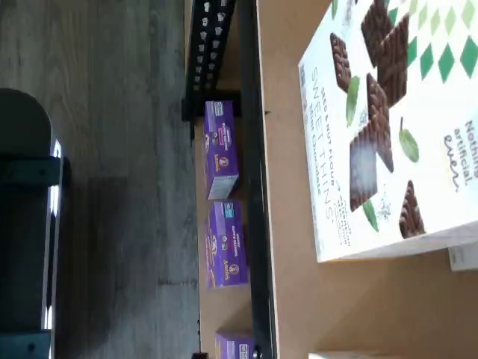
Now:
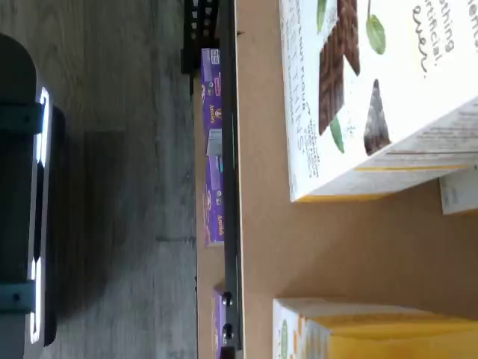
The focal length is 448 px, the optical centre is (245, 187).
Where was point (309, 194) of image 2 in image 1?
[339, 258]
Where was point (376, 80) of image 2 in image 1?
[410, 181]
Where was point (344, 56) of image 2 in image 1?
[377, 153]
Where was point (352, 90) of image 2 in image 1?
[386, 182]
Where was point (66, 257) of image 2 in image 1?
[69, 303]
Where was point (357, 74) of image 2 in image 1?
[390, 171]
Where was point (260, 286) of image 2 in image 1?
[293, 341]
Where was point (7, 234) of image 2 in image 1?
[22, 284]
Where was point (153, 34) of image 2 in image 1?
[155, 84]
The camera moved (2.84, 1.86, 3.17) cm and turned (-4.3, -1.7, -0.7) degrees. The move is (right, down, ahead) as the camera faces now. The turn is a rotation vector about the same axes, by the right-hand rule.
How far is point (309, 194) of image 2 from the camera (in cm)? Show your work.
Same point in image 1: (339, 258)
Lens distortion: small
Without the rotation = (339, 258) rotated by (4.3, 1.7, 0.7) degrees = (351, 225)
Parallax in x = 351 - 309 = 42 px
Pixels from centre = 351 - 245 = 106 px
Depth = (focal length * move right - pixels from centre * move ahead) / parallax = (448 * 2.84 - 106 * 3.17) / 42 = (1272.32 - 336.02) / 42 = 936.3 / 42 = 22.3 cm
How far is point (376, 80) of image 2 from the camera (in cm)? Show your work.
Same point in image 1: (410, 181)
Lens distortion: small
Without the rotation = (410, 181) rotated by (4.3, 1.7, 0.7) degrees = (426, 149)
Parallax in y = 149 - 80 = 69 px
Pixels from centre = 149 - 187 = -38 px
Depth = (focal length * move down - pixels from centre * move ahead) / parallax = (448 * 1.86 - (-38) * 3.17) / 69 = (833.28 - (-120.46)) / 69 = 953.74 / 69 = 13.8 cm
